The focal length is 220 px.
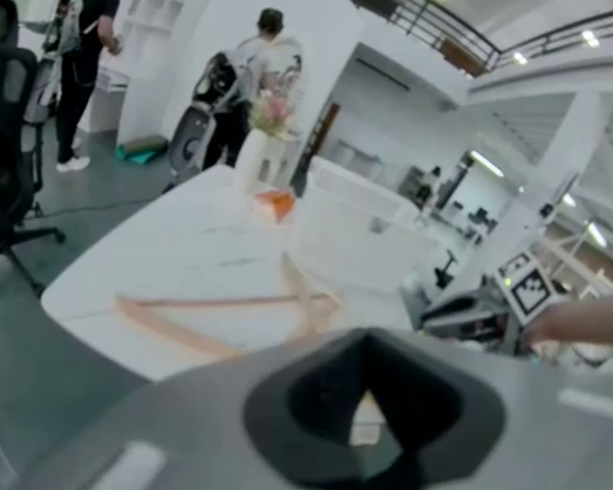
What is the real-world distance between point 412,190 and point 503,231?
332.0 centimetres

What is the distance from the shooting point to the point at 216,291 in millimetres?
409

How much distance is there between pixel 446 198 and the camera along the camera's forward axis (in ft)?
13.66

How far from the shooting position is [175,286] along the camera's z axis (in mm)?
381

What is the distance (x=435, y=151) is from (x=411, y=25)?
8.202ft

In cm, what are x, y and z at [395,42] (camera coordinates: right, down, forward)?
(115.7, -307.5, 228.2)

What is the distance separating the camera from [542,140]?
6.076 ft

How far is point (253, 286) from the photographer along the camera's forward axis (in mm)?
451

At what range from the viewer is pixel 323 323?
0.44 metres

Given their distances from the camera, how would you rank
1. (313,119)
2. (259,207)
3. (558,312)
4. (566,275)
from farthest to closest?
(313,119), (566,275), (259,207), (558,312)

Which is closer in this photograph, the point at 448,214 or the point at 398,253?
the point at 398,253

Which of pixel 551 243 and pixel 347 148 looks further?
pixel 347 148

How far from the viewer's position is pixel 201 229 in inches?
20.32

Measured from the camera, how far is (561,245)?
0.97 meters

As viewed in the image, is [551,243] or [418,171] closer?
[551,243]

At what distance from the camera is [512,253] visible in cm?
109.9

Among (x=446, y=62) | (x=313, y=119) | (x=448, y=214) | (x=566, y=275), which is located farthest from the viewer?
(x=448, y=214)

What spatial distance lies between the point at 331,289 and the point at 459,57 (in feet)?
14.41

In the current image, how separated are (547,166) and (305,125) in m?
2.16

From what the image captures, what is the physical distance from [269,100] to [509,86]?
303.9 centimetres

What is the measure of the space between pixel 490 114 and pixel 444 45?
146.6cm

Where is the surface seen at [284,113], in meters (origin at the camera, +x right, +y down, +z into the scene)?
(-0.079, -0.369, 0.567)

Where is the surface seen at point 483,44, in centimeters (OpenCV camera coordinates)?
(284.1, -352.7, 199.0)
